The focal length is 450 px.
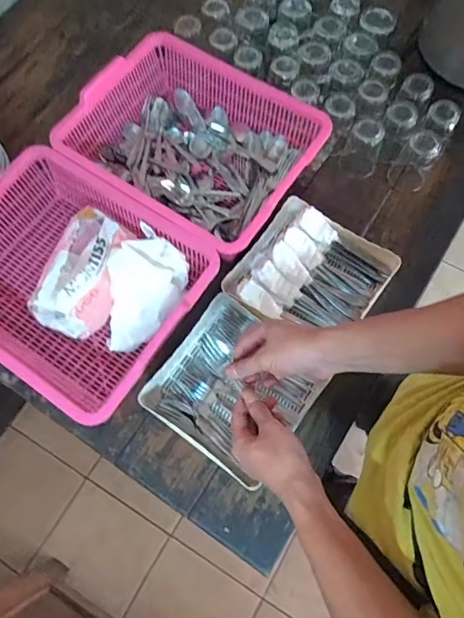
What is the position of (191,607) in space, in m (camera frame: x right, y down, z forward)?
(-0.108, 0.792, 1.184)

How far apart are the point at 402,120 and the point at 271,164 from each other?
231mm

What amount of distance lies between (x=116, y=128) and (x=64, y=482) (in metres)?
1.02

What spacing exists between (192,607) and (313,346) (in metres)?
1.04

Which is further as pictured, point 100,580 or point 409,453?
point 100,580

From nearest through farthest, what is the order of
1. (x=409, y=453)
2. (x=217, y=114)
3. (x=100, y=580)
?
(x=409, y=453) → (x=217, y=114) → (x=100, y=580)

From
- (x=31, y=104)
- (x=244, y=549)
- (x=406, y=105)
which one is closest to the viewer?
(x=244, y=549)

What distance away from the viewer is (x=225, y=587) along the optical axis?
1204 millimetres

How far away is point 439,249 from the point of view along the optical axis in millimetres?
791

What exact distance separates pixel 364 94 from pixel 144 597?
1.31 metres

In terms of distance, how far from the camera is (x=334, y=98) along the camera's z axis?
791 mm

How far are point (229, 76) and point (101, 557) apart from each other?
1.25 meters

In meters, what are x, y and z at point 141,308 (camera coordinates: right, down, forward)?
(-0.144, -0.001, 0.714)

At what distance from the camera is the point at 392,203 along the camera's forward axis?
0.80m

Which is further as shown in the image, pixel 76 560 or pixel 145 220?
pixel 76 560

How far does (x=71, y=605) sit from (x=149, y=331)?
30.46 inches

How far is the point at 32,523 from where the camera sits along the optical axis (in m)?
1.25

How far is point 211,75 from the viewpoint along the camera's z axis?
819 millimetres

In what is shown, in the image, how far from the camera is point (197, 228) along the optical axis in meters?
0.68

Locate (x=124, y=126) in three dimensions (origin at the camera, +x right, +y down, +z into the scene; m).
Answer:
(-0.207, -0.352, 0.858)

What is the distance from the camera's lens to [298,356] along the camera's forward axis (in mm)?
504

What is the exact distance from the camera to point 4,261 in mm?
778

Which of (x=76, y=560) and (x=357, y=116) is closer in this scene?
(x=357, y=116)
